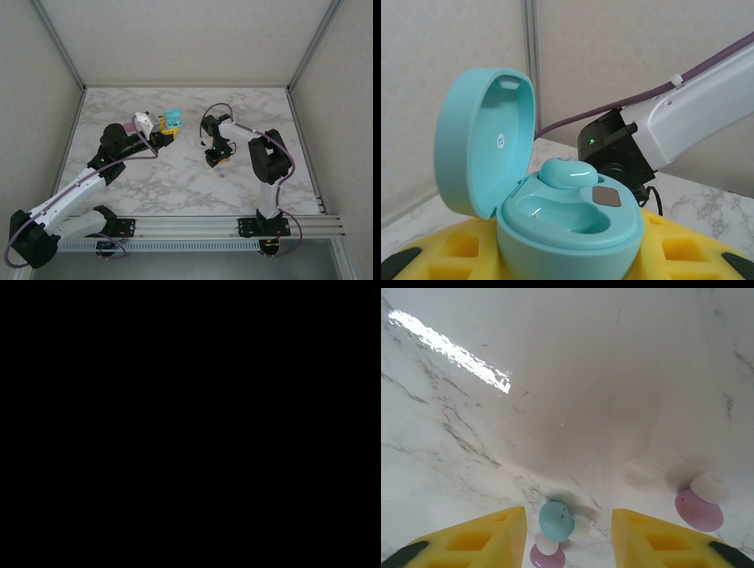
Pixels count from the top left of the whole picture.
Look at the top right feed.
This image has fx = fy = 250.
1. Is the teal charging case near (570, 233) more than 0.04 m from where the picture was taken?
Yes.
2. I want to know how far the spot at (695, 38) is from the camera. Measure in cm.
That's 60.0 cm.
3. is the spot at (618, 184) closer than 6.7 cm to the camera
No.
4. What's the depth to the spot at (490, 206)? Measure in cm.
It's 7.0 cm away.
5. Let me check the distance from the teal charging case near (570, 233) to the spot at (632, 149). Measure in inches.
Just about 7.2 in.
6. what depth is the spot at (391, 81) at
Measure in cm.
Its depth is about 50.3 cm.
